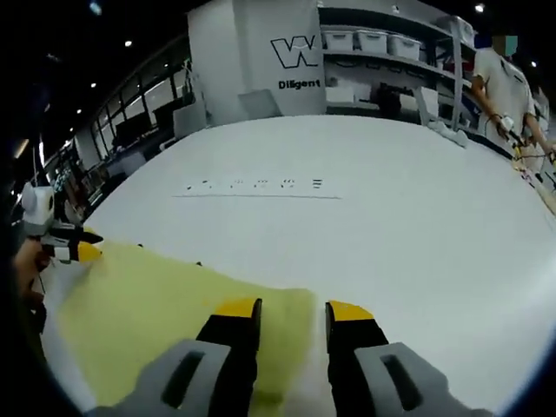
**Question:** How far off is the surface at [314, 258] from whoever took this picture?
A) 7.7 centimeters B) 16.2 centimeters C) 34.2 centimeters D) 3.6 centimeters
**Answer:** B)

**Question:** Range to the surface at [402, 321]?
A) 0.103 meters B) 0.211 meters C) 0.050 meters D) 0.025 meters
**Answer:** A)

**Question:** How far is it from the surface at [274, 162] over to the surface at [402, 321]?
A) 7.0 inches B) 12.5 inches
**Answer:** B)

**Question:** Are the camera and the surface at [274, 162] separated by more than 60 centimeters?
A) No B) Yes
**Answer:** A)

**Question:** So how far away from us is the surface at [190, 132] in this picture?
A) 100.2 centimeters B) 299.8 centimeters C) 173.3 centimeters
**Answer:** C)

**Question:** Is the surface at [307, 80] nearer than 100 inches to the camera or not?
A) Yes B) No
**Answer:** A)

